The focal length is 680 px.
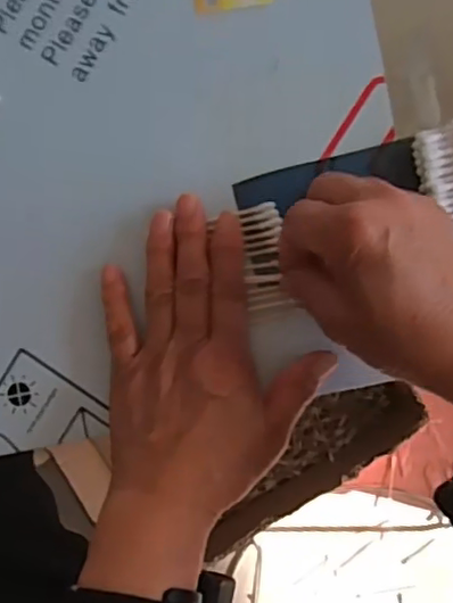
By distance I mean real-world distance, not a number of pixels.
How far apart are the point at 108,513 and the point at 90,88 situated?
240 mm

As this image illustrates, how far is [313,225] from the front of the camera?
324mm

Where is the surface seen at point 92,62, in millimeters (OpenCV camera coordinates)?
(-78, -135, 399)

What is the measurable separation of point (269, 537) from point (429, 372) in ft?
1.911

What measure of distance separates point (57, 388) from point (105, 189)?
12.1cm

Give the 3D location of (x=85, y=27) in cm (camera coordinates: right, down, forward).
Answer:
(-8.1, -15.4, 39.9)

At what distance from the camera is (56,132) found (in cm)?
39.8

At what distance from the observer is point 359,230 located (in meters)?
0.301

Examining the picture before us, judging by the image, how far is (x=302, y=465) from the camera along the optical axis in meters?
0.785

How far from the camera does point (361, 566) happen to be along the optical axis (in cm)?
80.4

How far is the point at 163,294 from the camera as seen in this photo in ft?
1.209

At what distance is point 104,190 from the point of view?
0.405 metres

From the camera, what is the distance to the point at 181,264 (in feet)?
1.224

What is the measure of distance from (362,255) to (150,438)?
0.455 ft

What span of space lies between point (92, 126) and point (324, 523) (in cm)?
58.9

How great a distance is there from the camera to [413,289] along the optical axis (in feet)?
0.978

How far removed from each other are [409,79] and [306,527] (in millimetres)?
585

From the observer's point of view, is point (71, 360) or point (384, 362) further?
point (71, 360)

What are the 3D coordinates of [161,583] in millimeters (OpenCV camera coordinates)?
(-30, 130, 301)
